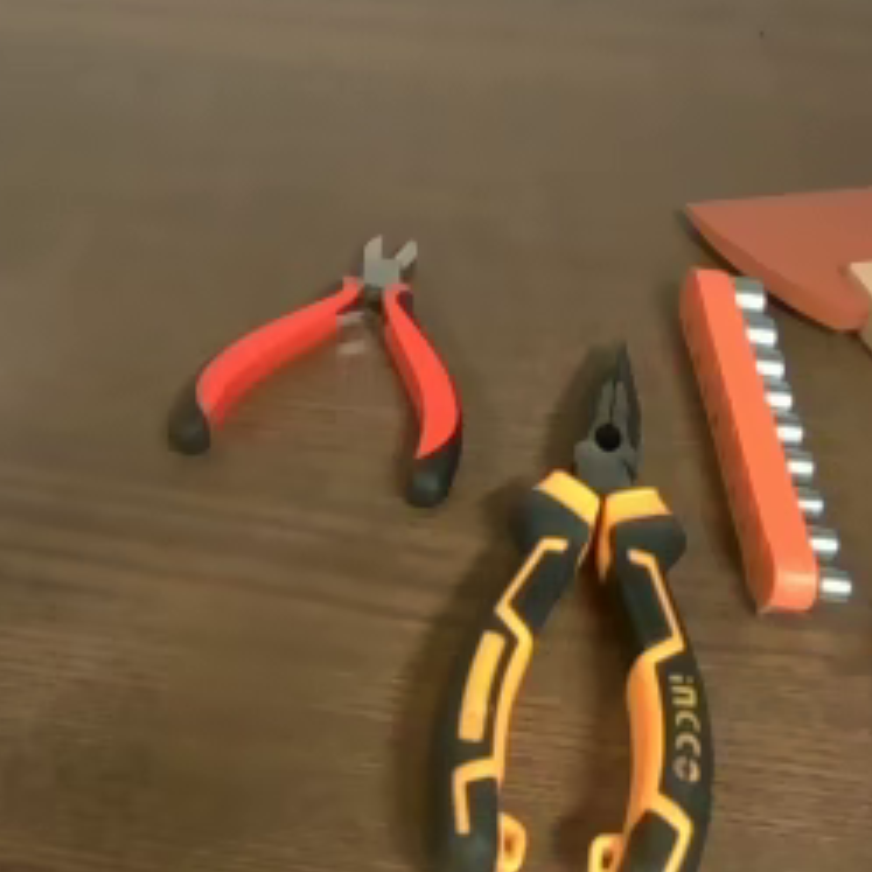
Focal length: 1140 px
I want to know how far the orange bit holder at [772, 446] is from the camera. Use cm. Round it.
30 cm
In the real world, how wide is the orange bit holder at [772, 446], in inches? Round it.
1 in
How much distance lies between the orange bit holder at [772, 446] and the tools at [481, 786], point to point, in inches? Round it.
5 in
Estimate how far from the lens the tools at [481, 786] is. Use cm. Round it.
22 cm
